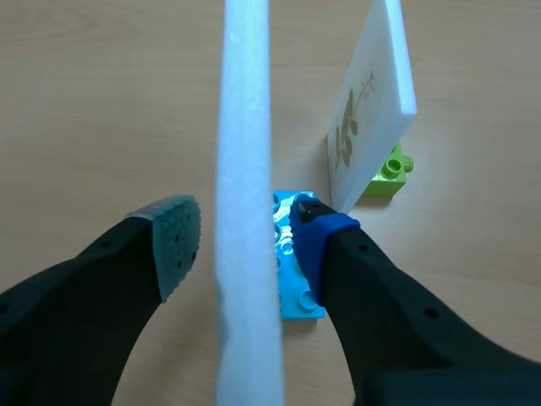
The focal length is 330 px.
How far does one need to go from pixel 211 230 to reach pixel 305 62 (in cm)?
14.9

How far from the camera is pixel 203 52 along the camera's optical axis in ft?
0.820

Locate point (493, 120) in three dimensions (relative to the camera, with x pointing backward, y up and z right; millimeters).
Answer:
(-238, 59, 159)

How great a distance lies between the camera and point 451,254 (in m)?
0.196

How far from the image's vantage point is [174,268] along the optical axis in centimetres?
11.1

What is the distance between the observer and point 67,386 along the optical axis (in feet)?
0.210

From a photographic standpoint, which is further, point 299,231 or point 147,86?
point 147,86

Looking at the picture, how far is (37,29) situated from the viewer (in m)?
0.250

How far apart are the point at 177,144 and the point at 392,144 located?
0.144 metres

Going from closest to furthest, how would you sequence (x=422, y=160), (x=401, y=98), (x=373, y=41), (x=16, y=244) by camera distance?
1. (x=401, y=98)
2. (x=373, y=41)
3. (x=16, y=244)
4. (x=422, y=160)

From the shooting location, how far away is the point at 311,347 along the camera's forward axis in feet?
0.565

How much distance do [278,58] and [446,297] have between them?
20.0 cm

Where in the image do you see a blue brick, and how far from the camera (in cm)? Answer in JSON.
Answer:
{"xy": [297, 299], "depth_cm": 16.2}

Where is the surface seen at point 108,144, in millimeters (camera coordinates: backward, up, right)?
(-214, 37, -109)

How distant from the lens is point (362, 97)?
5.78 inches

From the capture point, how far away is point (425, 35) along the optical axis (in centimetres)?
27.1

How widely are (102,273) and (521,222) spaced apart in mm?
235

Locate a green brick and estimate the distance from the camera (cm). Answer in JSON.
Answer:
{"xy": [385, 178], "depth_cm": 18.8}

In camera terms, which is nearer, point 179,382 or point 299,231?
point 299,231

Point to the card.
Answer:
(246, 127)
